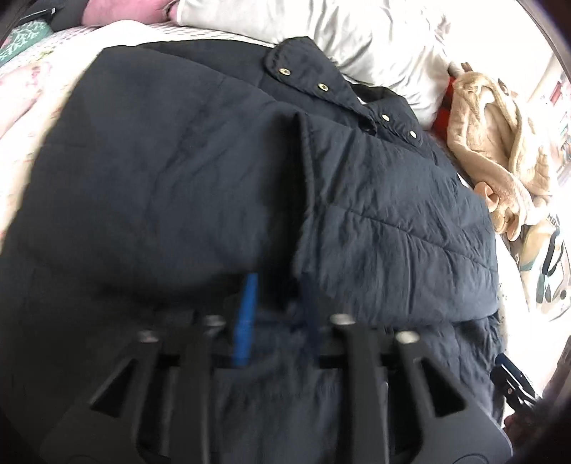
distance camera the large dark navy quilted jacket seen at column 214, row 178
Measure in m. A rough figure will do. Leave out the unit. 0.13
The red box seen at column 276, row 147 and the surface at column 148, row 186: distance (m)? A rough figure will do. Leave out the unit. Red box not visible
